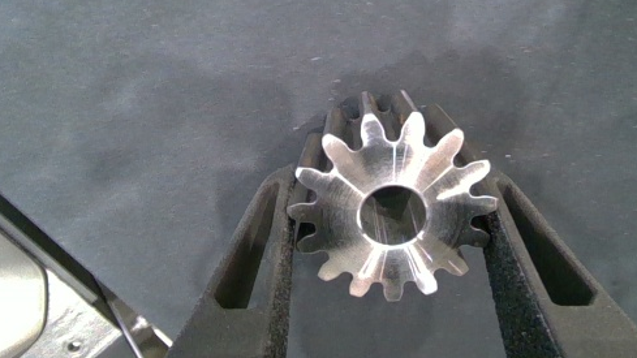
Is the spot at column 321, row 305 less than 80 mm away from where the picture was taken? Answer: no
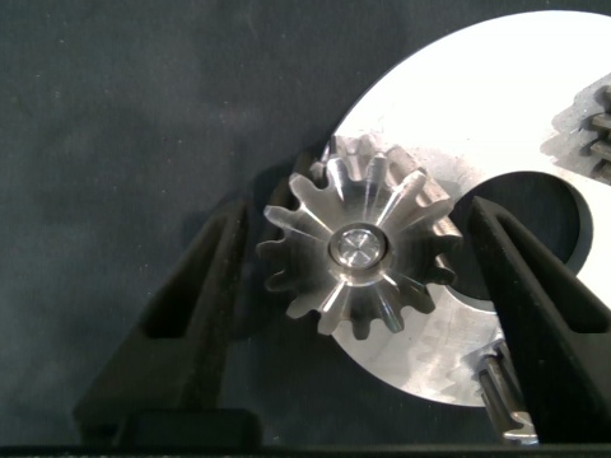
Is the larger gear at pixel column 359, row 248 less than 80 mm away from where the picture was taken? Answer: no
